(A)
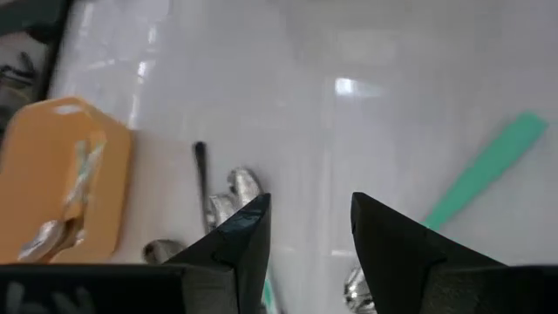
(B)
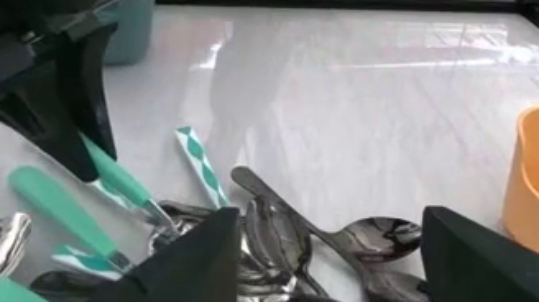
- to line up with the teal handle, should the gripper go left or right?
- Left
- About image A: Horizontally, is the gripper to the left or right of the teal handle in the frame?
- Left
